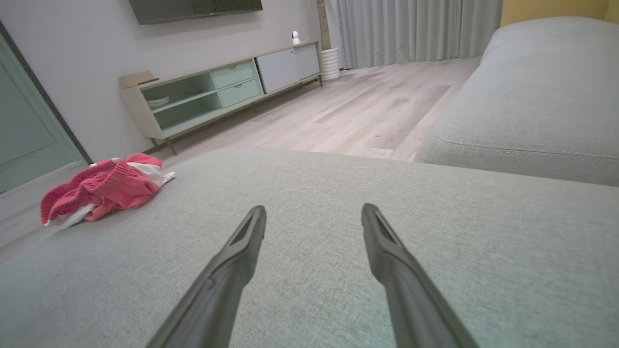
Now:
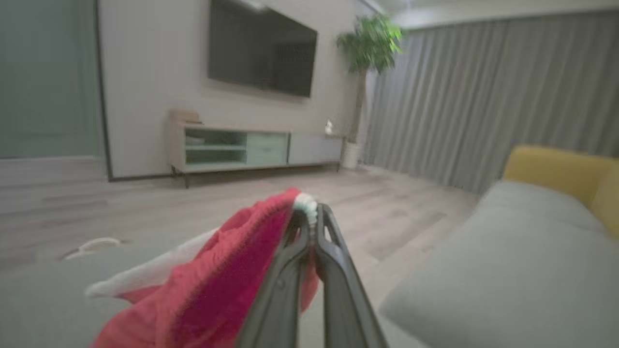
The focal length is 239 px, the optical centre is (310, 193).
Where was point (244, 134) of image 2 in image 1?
[207, 75]
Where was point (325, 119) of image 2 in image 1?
[289, 30]
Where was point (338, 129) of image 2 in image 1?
[307, 37]
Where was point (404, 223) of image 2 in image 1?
[407, 108]
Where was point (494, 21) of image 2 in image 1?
out of view
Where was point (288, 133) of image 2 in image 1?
[253, 58]
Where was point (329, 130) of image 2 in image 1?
[297, 41]
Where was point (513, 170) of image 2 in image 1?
[510, 13]
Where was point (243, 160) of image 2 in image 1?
[219, 106]
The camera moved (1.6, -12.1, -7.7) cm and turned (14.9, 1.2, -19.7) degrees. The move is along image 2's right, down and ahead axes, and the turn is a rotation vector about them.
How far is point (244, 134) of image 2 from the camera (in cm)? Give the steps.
Same point in image 1: (207, 75)
Lens distortion: small
Corrected for the turn = (207, 75) rotated by (-14.9, -1.2, 19.7) degrees = (243, 118)
Disparity in y = 118 − 134 = -16 px
Pixels from centre = 118 − 193 = -75 px
Depth = (focal length × move down − pixels from centre × move ahead) ÷ disparity = (239 × (-12.1) − (-75) × (-7.7)) ÷ (-16) = (-2891.9 − 577.5) ÷ (-16) = -3469.4 ÷ (-16) = 216.8 cm
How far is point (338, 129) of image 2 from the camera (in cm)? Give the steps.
Same point in image 1: (307, 37)
Lens distortion: small
Corrected for the turn = (307, 37) rotated by (-14.9, -1.2, 19.7) degrees = (339, 119)
Disparity in y = 119 − 129 = -10 px
Pixels from centre = 119 − 193 = -74 px
Depth = (focal length × move down − pixels from centre × move ahead) ÷ disparity = (239 × (-12.1) − (-74) × (-7.7)) ÷ (-10) = (-2891.9 − 569.8) ÷ (-10) = -3461.7 ÷ (-10) = 346.2 cm
